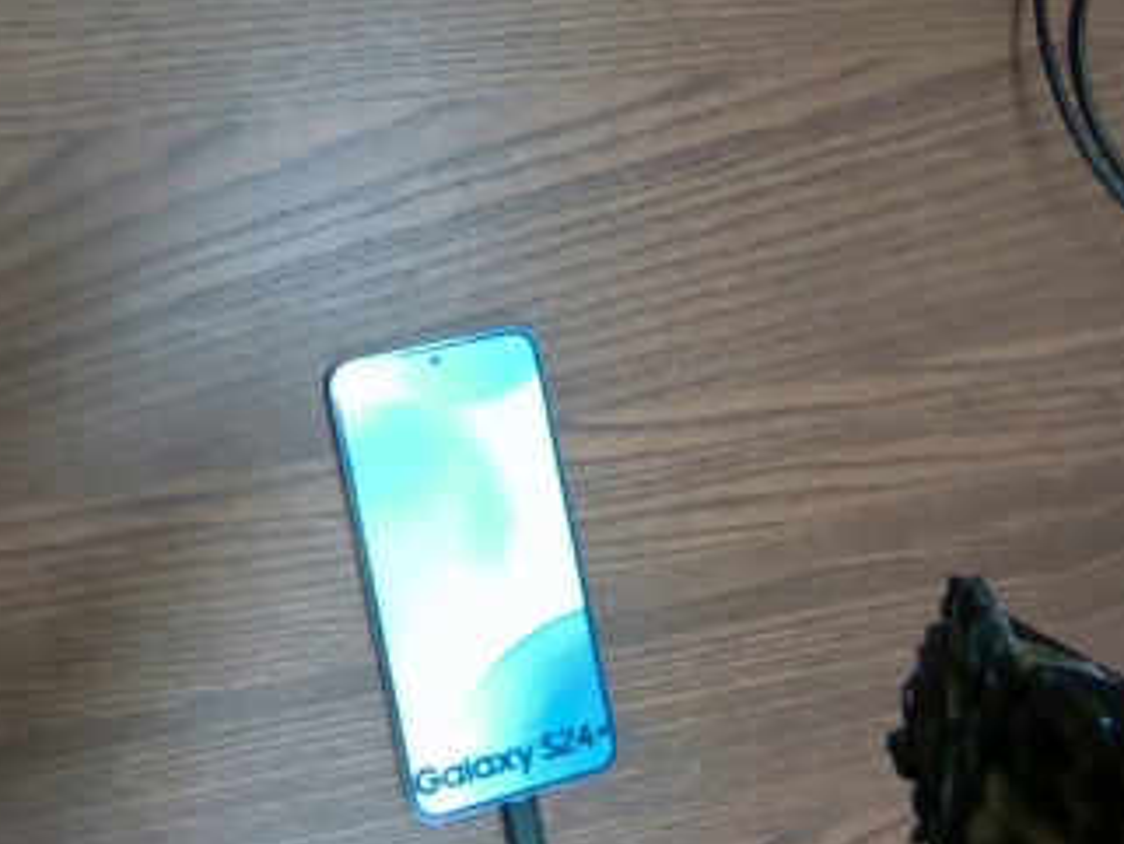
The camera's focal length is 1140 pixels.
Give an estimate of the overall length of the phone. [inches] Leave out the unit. 6.2
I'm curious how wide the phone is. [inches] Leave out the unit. 2.9
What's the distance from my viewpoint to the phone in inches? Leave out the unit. 15.4
